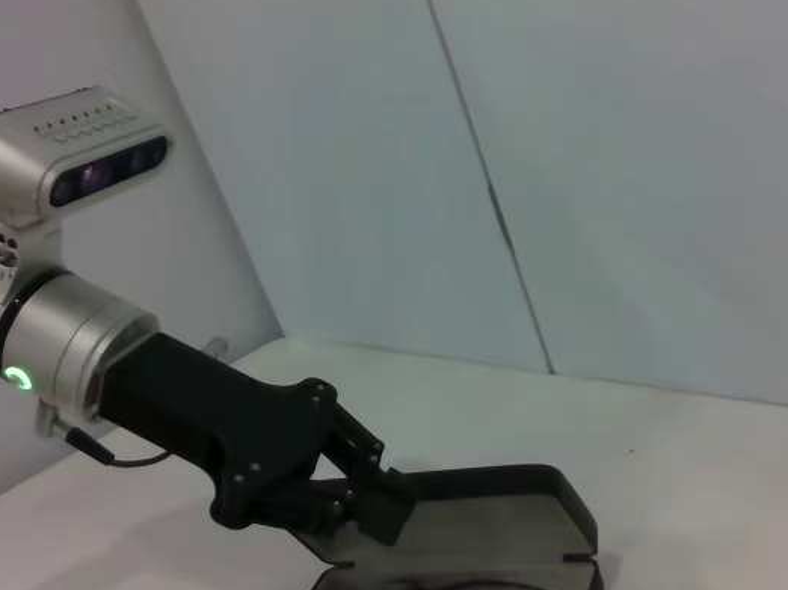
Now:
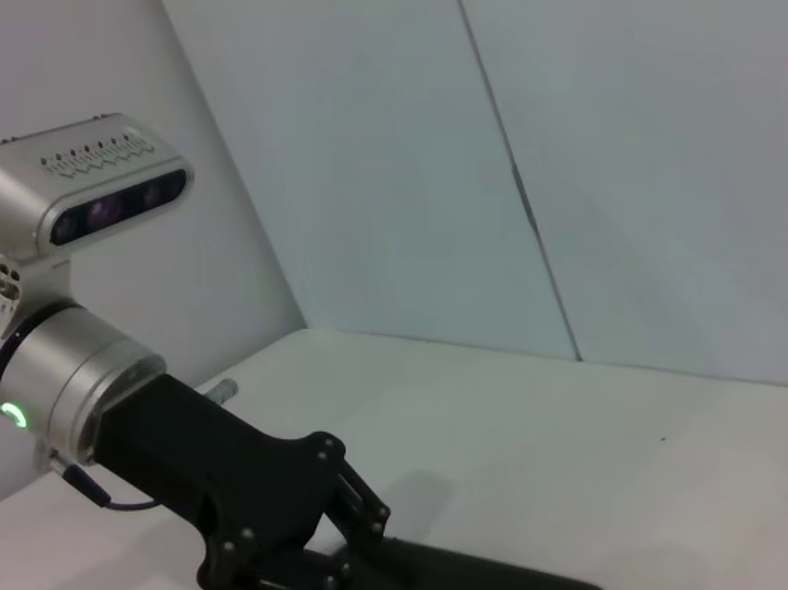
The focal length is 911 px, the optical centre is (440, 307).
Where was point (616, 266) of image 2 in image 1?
[588, 281]
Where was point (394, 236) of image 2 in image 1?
[371, 248]
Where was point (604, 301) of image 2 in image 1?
[576, 315]
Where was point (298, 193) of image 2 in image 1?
[276, 204]
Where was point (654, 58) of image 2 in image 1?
[625, 82]
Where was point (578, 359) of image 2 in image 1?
[551, 372]
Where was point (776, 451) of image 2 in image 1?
[740, 464]
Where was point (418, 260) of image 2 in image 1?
[395, 272]
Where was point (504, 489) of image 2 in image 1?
hidden
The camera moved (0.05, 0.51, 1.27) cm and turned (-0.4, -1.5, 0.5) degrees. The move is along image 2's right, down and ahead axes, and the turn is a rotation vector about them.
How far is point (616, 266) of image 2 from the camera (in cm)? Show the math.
Same point in image 1: (588, 281)
Lens distortion: small
Corrected for the turn = (588, 281) rotated by (0.4, 1.5, -0.5) degrees = (612, 273)
Disparity in y = 273 - 266 = 7 px, too small to triangulate
Depth by eye ≈ 60.4 cm
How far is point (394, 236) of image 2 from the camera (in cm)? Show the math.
Same point in image 1: (371, 248)
Lens distortion: small
Corrected for the turn = (371, 248) rotated by (0.4, 1.5, -0.5) degrees = (394, 242)
Disparity in y = 242 - 236 = 6 px, too small to triangulate
Depth by eye ≈ 77.9 cm
